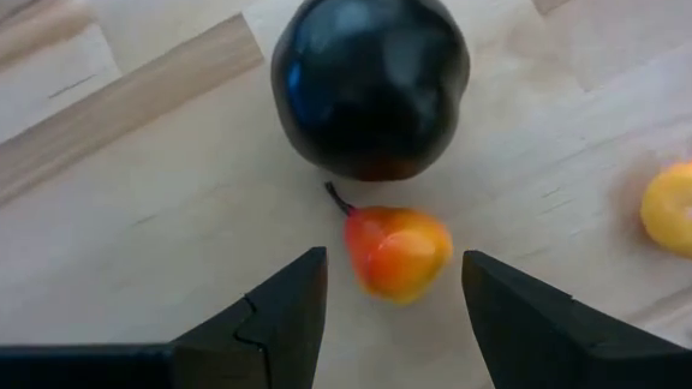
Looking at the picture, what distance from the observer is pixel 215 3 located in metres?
0.15

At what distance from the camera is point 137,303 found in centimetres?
14.7

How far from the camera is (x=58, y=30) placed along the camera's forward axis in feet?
0.51

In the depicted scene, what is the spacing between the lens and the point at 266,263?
0.467 feet

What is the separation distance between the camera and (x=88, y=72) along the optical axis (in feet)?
0.50

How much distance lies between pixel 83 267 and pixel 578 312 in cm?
16.3

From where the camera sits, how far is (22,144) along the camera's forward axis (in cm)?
15.5

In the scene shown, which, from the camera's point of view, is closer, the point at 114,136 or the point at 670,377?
the point at 670,377

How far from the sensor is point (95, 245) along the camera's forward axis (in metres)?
0.15

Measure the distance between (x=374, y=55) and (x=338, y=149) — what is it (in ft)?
0.08

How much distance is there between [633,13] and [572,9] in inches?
0.83

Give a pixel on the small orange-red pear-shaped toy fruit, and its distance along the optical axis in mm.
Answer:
(395, 250), 113 mm

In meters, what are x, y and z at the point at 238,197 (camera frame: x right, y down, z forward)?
(-0.039, 0.001, 0.144)

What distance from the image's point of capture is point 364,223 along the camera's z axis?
4.79 inches

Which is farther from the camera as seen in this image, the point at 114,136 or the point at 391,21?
the point at 114,136

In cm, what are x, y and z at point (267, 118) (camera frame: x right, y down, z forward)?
(-2.9, -2.8, 14.5)

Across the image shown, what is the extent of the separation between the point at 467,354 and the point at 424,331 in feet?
0.06
